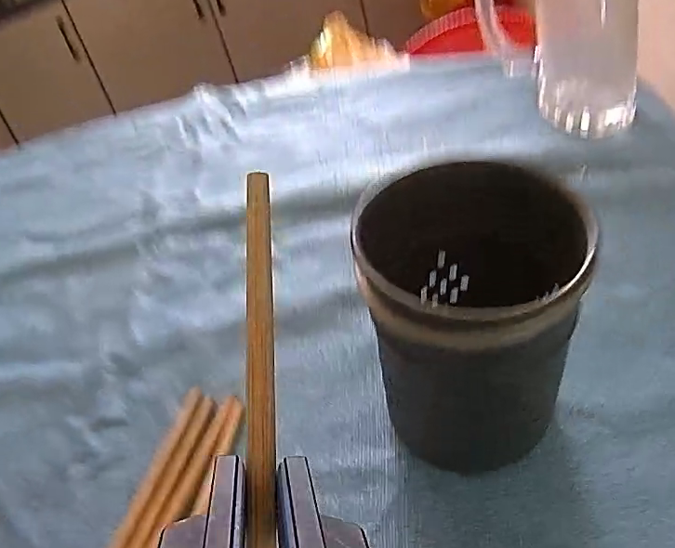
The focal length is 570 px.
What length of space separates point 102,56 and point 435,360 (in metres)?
1.500

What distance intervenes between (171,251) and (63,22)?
129.9 cm

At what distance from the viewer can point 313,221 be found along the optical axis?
0.357 metres

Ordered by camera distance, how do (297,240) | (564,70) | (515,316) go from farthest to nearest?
1. (564,70)
2. (297,240)
3. (515,316)

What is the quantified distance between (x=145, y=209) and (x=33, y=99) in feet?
4.446

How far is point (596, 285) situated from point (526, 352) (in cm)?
14.2

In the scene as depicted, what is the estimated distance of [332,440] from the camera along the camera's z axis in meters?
0.244

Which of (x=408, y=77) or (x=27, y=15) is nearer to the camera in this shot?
(x=408, y=77)

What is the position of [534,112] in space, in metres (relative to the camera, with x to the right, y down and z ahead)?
(0.156, -0.126, 0.417)

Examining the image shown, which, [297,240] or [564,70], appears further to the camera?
[564,70]

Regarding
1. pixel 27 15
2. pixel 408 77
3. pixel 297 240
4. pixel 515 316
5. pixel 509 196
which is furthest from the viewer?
pixel 27 15

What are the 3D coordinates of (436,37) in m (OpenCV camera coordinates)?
(0.170, -0.385, 0.871)

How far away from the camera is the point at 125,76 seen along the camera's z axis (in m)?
1.424

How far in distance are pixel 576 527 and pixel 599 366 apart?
0.264 ft

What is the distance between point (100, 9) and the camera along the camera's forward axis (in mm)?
1287

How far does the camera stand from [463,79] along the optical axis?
0.471 metres

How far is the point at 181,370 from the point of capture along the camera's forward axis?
28.6 cm

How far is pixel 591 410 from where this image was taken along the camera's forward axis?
0.760ft

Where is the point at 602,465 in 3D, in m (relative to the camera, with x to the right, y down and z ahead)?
(0.114, 0.076, 0.212)

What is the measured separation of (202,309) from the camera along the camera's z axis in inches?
12.47

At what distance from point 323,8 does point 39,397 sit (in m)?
1.279

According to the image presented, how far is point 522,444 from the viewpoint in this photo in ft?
0.700

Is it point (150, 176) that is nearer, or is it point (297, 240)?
point (297, 240)
